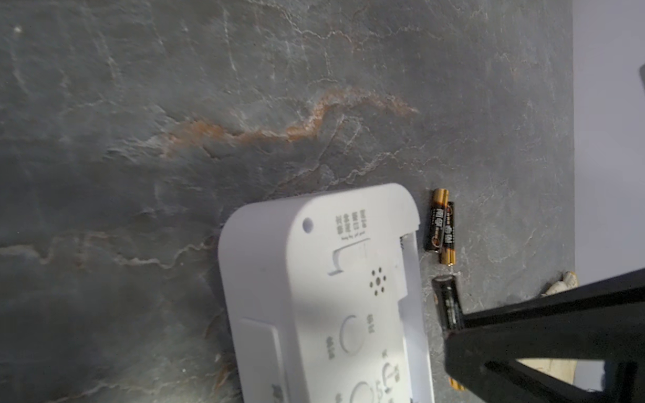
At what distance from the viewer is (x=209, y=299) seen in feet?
0.428

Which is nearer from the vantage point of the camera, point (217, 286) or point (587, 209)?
point (217, 286)

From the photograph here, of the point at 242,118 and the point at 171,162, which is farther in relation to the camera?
the point at 242,118

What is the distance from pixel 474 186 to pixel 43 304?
0.296 m

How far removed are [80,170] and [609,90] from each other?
2.505 ft

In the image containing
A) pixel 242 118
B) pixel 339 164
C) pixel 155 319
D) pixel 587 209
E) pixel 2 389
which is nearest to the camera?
pixel 2 389

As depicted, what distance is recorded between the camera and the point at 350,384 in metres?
0.113

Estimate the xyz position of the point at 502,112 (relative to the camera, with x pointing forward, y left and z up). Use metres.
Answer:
(0.364, -0.179, 0.081)

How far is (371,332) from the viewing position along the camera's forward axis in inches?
4.79

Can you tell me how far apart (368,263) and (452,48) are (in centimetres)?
23.0

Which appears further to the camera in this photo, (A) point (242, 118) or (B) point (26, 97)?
(A) point (242, 118)

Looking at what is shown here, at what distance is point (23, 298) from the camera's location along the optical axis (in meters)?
0.094

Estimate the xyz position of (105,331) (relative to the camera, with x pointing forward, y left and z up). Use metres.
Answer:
(0.106, 0.067, -0.038)

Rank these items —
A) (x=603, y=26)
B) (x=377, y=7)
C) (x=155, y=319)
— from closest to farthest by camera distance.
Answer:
(x=155, y=319) < (x=377, y=7) < (x=603, y=26)

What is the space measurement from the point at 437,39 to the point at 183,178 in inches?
8.80

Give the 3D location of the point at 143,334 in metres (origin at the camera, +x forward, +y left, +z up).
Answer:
(0.113, 0.059, -0.042)

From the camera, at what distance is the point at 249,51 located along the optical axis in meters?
0.155

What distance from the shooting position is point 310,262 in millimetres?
105

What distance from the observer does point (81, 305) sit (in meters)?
0.103

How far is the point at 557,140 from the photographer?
518mm

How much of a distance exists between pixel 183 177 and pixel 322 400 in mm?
86

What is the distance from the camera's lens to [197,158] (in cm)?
13.3

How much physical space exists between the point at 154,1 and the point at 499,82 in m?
0.332
